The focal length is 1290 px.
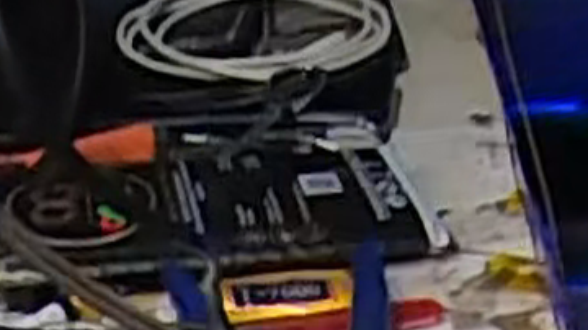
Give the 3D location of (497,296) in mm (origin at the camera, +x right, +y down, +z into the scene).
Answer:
(71, 46, 452)

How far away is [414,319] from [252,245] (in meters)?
0.069

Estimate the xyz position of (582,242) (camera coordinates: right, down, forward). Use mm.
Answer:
(265, 72, 1198)

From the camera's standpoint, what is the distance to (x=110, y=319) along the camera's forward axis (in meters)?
0.448

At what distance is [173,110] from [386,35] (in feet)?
0.380

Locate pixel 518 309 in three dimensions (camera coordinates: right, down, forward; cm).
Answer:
(7.6, 4.9, 44.2)

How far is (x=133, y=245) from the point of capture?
0.467 meters

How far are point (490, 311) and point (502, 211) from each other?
0.243ft

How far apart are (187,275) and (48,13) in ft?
0.838

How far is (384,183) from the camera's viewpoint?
0.508m

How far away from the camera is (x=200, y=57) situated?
673 millimetres

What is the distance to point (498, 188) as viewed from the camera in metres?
0.533

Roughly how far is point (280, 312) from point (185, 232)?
0.173 feet

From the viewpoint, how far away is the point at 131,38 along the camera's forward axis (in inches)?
27.89

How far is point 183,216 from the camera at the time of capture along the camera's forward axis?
485mm

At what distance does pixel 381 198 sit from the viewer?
19.72 inches

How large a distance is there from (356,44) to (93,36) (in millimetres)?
144

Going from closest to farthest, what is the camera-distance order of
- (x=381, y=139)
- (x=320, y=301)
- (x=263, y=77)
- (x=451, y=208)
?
(x=320, y=301), (x=451, y=208), (x=381, y=139), (x=263, y=77)

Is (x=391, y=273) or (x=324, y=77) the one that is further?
(x=324, y=77)

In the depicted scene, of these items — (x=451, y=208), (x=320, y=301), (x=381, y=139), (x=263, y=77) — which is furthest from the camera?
(x=263, y=77)

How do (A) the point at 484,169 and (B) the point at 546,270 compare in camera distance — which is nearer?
(B) the point at 546,270

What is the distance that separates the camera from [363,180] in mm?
516
